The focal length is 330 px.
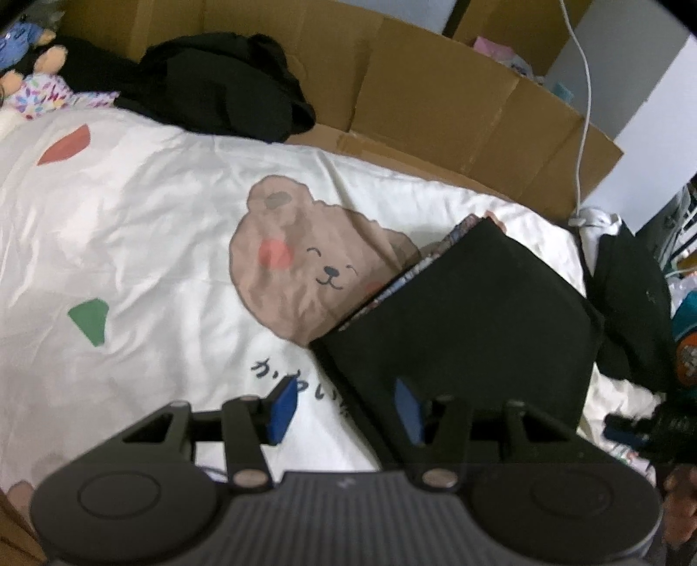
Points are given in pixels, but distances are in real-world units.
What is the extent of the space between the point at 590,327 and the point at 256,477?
45.6 cm

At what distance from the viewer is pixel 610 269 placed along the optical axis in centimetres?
40.5

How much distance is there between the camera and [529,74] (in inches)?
20.46

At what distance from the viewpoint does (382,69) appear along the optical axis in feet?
1.237

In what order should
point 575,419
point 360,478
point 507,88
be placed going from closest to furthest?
1. point 360,478
2. point 575,419
3. point 507,88

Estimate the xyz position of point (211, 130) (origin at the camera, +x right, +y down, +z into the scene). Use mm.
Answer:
(-180, -242, 361)

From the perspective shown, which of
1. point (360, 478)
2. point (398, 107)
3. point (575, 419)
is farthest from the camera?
point (398, 107)

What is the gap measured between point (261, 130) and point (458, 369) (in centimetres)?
37.9

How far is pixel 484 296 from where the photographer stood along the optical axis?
28.7 centimetres

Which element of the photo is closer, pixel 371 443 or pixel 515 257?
pixel 371 443

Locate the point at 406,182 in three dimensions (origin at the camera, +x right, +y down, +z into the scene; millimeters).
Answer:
(82, -173, 411)

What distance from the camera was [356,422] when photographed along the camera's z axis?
0.243 metres

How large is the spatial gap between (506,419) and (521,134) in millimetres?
499

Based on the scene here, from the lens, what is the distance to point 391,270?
337mm

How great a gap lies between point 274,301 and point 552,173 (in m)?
0.498

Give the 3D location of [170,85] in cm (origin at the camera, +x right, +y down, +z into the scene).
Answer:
(-23.4, -29.9, 30.7)

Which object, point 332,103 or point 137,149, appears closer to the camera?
point 137,149

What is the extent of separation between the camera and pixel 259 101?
36.3 centimetres

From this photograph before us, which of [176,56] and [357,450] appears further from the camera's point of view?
[176,56]

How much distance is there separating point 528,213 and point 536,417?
478 millimetres

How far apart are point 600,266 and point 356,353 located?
0.460 m

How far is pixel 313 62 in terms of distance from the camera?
0.387 m

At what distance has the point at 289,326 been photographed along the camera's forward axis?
280 mm
